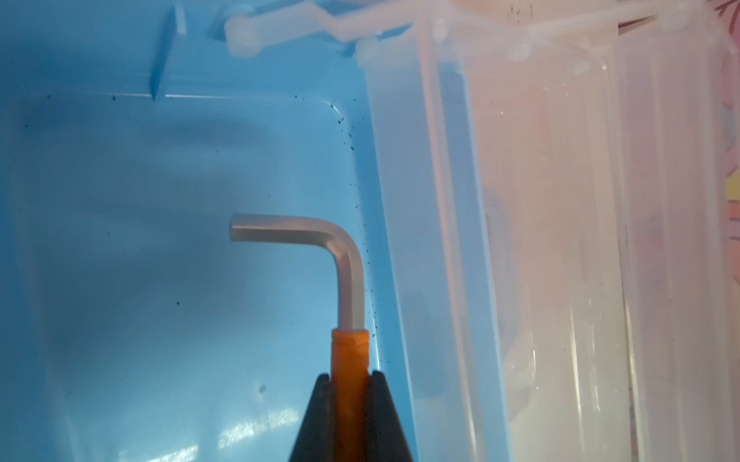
**Question:** Need depth of the orange-sleeved hex key at [347, 278] from the camera.
**Answer:** 99 millimeters

**Question:** If I'm looking through this camera, how far away is the surface at [385, 359]?
**Answer:** 191 millimeters

**Question:** Checking: how far is the orange-sleeved hex key at [347, 278] from the surface at [165, 449]?
**Answer:** 99 millimeters

**Question:** What's the range from the camera to the case floor at [129, 228]?
**Answer:** 110 millimeters

**Question:** From the camera, how far is the surface at [586, 0]?
**Answer:** 421 millimeters

**Question:** Distance of the surface at [181, 178] from the lens?
**Answer:** 120 millimeters

**Question:** Taking depth into account, what's the distance between the surface at [28, 404] and the case floor at [129, 228]?
**Answer:** 58 millimeters

